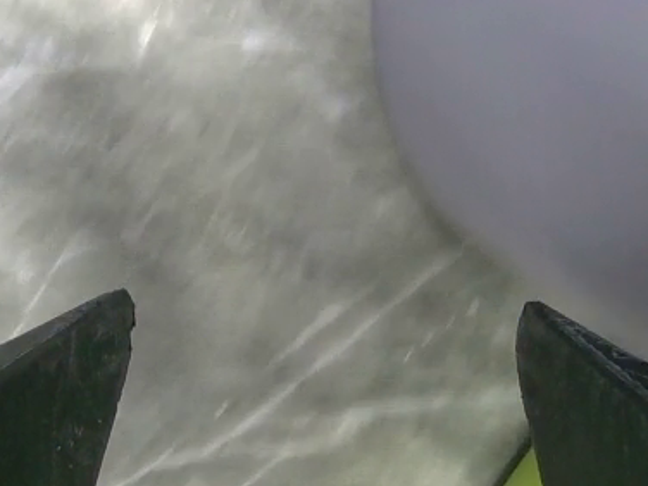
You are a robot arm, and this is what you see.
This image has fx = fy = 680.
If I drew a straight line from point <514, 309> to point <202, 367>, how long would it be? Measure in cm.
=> 11.7 centimetres
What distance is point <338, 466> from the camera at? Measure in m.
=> 0.241 metres
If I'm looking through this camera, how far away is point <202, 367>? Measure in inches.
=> 8.3 inches
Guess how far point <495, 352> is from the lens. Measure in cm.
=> 25.4 centimetres
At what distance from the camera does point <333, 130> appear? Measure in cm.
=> 20.4 centimetres
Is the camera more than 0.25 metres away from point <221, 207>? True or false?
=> false
